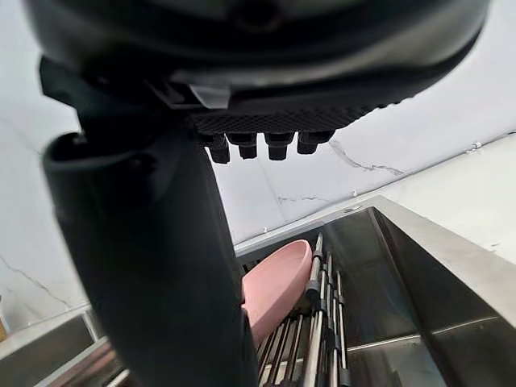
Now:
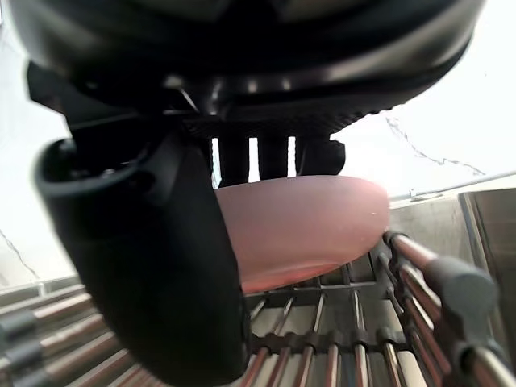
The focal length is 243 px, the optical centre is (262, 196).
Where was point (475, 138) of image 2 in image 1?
[391, 148]
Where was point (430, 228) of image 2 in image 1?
[353, 232]
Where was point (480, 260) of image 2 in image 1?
[379, 247]
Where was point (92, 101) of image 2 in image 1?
on the gripper
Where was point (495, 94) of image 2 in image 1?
[400, 115]
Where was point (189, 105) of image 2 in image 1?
on the gripper
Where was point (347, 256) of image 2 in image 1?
[292, 277]
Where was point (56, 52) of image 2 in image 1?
on the gripper
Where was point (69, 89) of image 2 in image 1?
on the gripper
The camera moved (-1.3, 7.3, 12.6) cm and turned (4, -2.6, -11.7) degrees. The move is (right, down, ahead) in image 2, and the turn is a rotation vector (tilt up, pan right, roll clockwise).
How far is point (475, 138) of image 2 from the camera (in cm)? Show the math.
Match in image 1: (391, 148)
Lens distortion: small
Corrected for the turn = (391, 148) rotated by (-4, 2.6, 11.7) degrees = (410, 193)
Disparity in x = 410 − 475 = -65 px
Pixels from centre = 410 − 262 = 148 px
Depth = (focal length × move right − pixels from centre × move ahead) ÷ disparity = (243 × (-1.3) − 148 × 12.6) ÷ (-65) = (-315.9 − 1864.8) ÷ (-65) = -2180.7 ÷ (-65) = 33.5 cm
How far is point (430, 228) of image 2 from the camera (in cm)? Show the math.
Match in image 1: (353, 232)
Lens distortion: small
Corrected for the turn = (353, 232) rotated by (-4, 2.6, 11.7) degrees = (356, 270)
Disparity in x = 356 − 430 = -74 px
Pixels from centre = 356 − 262 = 94 px
Depth = (focal length × move right − pixels from centre × move ahead) ÷ disparity = (243 × (-1.3) − 94 × 12.6) ÷ (-74) = (-315.9 − 1184.4) ÷ (-74) = -1500.3 ÷ (-74) = 20.3 cm
